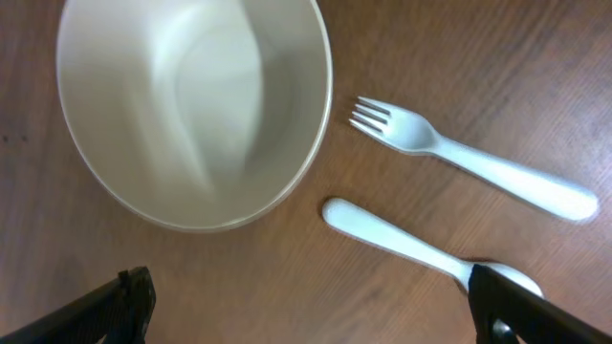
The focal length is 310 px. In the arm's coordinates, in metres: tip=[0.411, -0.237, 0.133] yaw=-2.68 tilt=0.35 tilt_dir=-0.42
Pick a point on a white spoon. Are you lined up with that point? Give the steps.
White spoon: pixel (347, 218)
Going straight down, the gripper lands at: (346, 188)
Error right in the image ≈ 0.002 m
Error up in the image ≈ -0.021 m
Image right, in the arm's axes = (cos(yaw), sin(yaw)) = (cos(-2.68), sin(-2.68)) = (-0.895, -0.445)
Image up, in the arm's axes = (-sin(yaw), cos(yaw)) = (0.445, -0.895)
Move = error right × image right + error up × image up = 0.002 × (-0.895, -0.445) + (-0.021) × (0.445, -0.895) = (-0.011, 0.018) m
New position = tip + move = (0.411, -0.237) + (-0.011, 0.018) = (0.400, -0.219) m
Distance to move = √((-0.011)² + 0.018²) = 0.021 m
Lined up (within 0.02 m)? 0.021 ≥ 0.02, so no
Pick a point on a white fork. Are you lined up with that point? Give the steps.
White fork: pixel (392, 124)
Going straight down, the gripper lands at: (346, 188)
Error right in the image ≈ 0.030 m
Error up in the image ≈ 0.047 m
Image right, in the arm's axes = (cos(yaw), sin(yaw)) = (cos(-2.68), sin(-2.68)) = (-0.895, -0.445)
Image up, in the arm's axes = (-sin(yaw), cos(yaw)) = (0.445, -0.895)
Move = error right × image right + error up × image up = 0.030 × (-0.895, -0.445) + 0.047 × (0.445, -0.895) = (-0.006, -0.055) m
New position = tip + move = (0.411, -0.237) + (-0.006, -0.055) = (0.405, -0.292) m
Distance to move = √((-0.006)² + (-0.055)²) = 0.055 m
Lined up (within 0.02 m)? 0.055 ≥ 0.02, so no
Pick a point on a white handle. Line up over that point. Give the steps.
White handle: pixel (561, 197)
Going straight down, the gripper lands at: (346, 188)
Error right in the image ≈ 0.135 m
Error up in the image ≈ 0.003 m
Image right, in the arm's axes = (cos(yaw), sin(yaw)) = (cos(-2.68), sin(-2.68)) = (-0.895, -0.445)
Image up, in the arm's axes = (-sin(yaw), cos(yaw)) = (0.445, -0.895)
Move = error right × image right + error up × image up = 0.135 × (-0.895, -0.445) + 0.003 × (0.445, -0.895) = (-0.119, -0.063) m
New position = tip + move = (0.411, -0.237) + (-0.119, -0.063) = (0.292, -0.300) m
Distance to move = √((-0.119)² + (-0.063)²) = 0.135 m
Lined up already (within 0.02 m)? 0.135 ≥ 0.02, so no
